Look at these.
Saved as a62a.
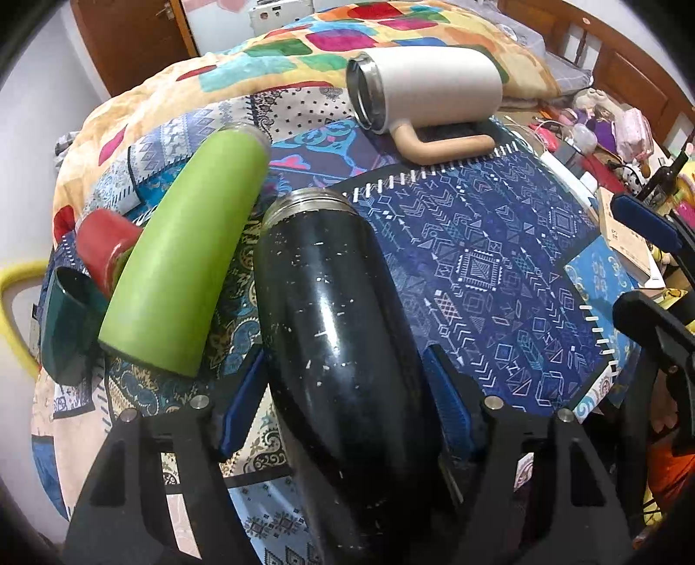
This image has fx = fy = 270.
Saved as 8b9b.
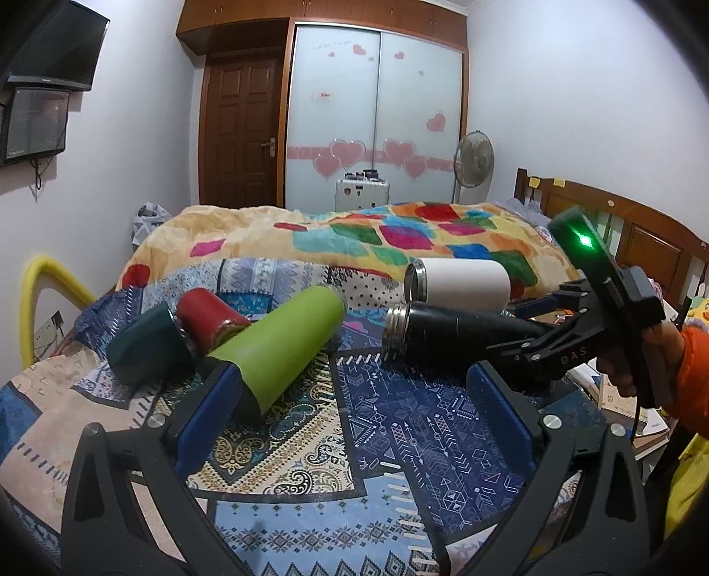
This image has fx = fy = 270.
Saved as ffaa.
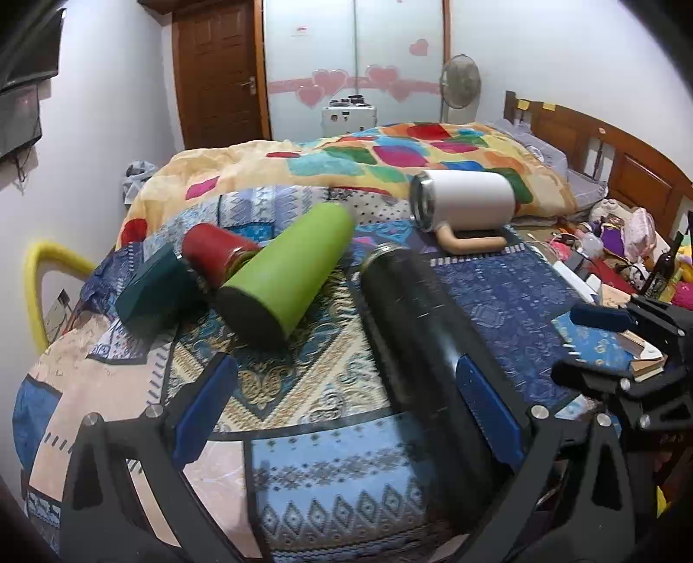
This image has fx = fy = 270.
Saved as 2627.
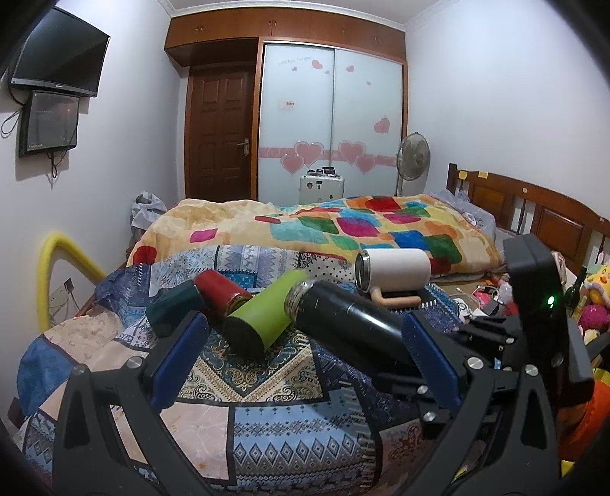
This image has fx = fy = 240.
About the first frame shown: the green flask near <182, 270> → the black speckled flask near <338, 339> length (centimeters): 9.4
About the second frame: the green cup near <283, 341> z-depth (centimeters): 22.1
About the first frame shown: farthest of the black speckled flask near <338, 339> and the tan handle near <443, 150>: tan handle
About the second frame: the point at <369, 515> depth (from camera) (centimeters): 12.8
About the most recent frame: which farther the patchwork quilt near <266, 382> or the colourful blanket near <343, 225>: colourful blanket
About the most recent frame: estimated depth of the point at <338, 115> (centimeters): 200.3
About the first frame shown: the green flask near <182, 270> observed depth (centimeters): 11.9
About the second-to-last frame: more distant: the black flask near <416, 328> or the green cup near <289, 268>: green cup
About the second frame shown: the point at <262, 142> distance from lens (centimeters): 229.1
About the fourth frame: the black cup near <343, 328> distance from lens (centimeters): 18.6
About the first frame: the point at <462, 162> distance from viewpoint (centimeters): 20.2
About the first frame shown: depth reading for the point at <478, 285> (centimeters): 15.1
